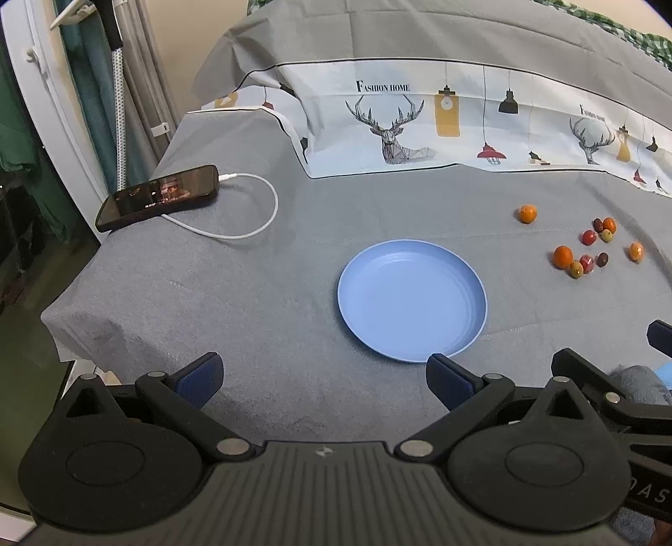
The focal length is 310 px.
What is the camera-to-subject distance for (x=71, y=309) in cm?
23.7

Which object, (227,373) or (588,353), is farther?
(588,353)

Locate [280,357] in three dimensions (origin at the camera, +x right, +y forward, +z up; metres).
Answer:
(-0.047, 0.307, -0.078)

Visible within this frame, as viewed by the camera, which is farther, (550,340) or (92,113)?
(92,113)

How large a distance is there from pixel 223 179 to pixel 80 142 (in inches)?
31.09

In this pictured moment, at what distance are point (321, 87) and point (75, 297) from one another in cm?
63.1

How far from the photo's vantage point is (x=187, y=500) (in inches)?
1.62

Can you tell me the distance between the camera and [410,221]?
521 mm

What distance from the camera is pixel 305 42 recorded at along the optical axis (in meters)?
0.559

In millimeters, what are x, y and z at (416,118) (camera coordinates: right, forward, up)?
(216, 658, 388)

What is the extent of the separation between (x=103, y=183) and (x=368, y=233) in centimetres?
88.1

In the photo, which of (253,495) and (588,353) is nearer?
(253,495)

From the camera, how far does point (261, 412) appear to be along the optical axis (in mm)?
256

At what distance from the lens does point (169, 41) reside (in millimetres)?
695

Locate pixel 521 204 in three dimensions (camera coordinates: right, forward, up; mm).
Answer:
(392, 528, 152)

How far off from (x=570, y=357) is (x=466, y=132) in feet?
2.353

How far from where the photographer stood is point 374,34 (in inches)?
21.45

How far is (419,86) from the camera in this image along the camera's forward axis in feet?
2.002

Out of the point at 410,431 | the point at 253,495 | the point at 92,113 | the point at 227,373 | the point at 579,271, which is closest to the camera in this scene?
the point at 253,495

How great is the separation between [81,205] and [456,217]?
3.637ft

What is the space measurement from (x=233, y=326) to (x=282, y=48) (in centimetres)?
63.3

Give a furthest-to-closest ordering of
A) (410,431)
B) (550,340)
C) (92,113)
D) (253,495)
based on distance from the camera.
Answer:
(92,113)
(550,340)
(410,431)
(253,495)

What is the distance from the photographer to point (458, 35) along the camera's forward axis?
20.01 inches
